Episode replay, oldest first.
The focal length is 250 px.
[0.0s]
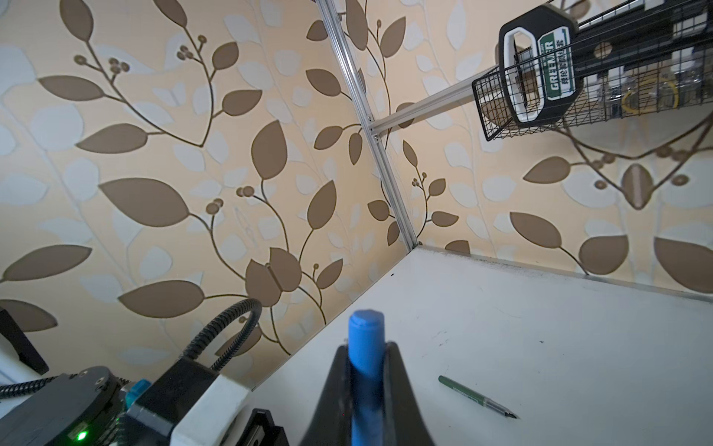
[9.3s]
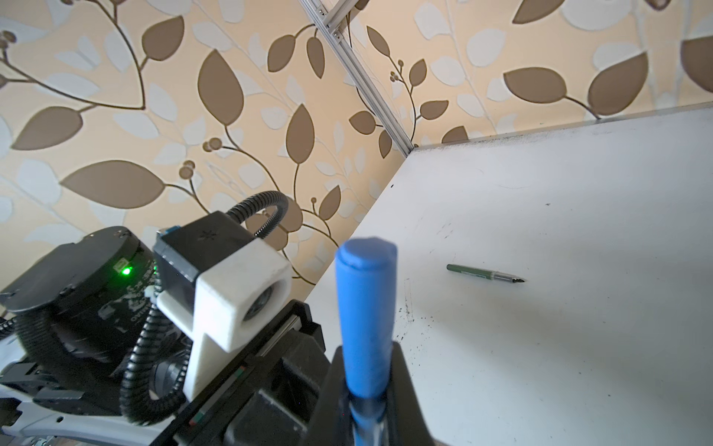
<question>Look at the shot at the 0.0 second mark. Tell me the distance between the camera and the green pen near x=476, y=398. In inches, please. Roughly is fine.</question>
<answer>Somewhere near 15 inches.</answer>
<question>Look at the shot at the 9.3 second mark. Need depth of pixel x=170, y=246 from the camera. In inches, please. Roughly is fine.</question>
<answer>3 inches.</answer>
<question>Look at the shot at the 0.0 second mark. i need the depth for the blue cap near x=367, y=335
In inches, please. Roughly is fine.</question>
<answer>The depth is 3 inches.</answer>
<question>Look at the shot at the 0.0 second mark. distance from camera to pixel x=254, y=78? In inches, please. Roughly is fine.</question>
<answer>Roughly 26 inches.</answer>
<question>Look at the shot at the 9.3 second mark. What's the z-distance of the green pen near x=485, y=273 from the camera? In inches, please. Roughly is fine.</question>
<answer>15 inches or so.</answer>
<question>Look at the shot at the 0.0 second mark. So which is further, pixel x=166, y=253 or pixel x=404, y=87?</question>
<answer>Pixel x=404, y=87 is the more distant one.</answer>
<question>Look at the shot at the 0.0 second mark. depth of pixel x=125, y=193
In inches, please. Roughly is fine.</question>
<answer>The camera is 21 inches from pixel x=125, y=193.</answer>
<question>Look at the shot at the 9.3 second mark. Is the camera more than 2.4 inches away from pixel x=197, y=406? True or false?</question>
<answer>true</answer>
